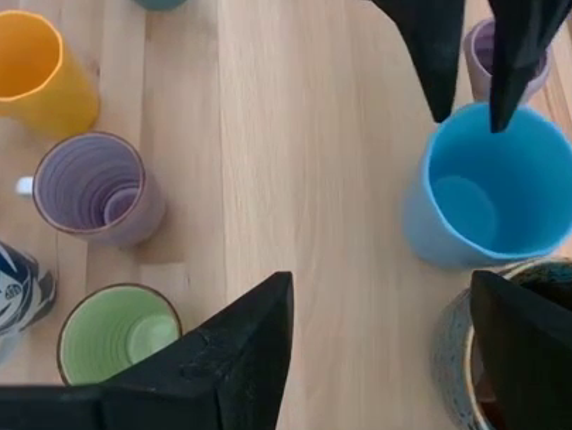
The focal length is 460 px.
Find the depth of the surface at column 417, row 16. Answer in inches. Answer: About 9 inches.
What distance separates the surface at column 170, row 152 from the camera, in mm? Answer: About 497 millimeters.
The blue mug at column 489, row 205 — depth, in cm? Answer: About 31 centimeters.
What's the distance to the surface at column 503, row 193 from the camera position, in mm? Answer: About 295 millimeters.
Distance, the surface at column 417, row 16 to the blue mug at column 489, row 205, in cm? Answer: About 15 centimeters.
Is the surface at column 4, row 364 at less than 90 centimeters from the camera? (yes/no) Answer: Yes.
